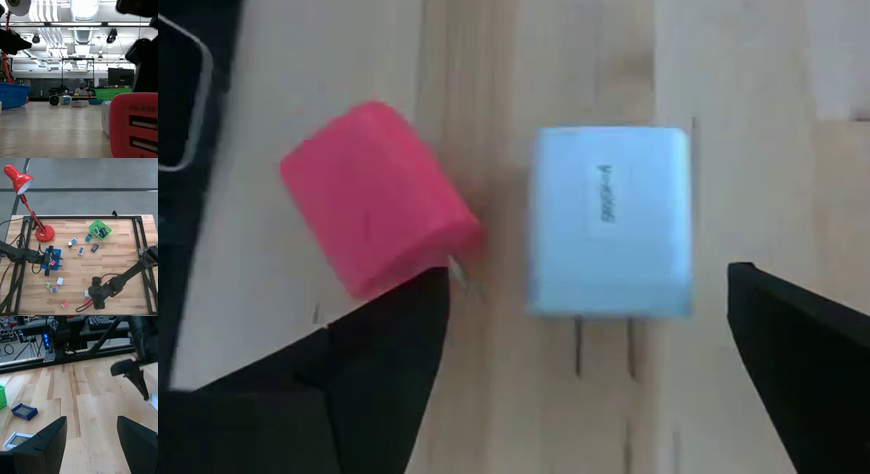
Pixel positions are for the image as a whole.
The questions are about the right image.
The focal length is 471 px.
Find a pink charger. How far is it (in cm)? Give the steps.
Pixel: (378, 220)
Edges: (320, 249), (441, 168)
Apparent size = sqrt((441 - 320)**2 + (249 - 168)**2) = 146 px
Actual size ~ 3.3 cm
Distance from the camera = focal length * actual size / apparent size = 471 * 3.3 / 146 = 10.6 cm
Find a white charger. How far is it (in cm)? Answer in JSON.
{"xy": [611, 220], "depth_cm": 11.0}
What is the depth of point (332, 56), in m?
0.153
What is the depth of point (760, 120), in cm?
13.7
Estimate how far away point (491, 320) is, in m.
0.135
